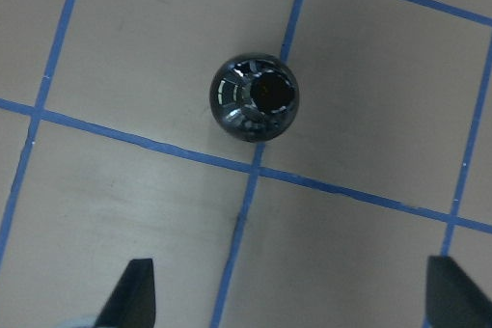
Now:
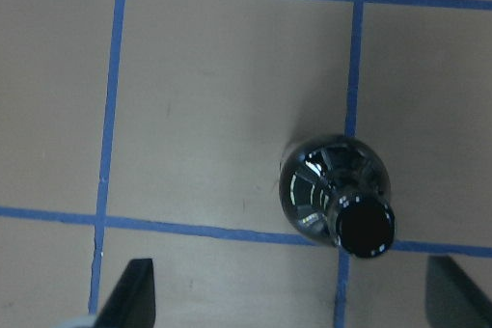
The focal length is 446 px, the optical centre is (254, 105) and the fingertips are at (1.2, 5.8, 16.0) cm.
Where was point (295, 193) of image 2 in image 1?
[223, 95]
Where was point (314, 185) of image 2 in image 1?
[238, 85]
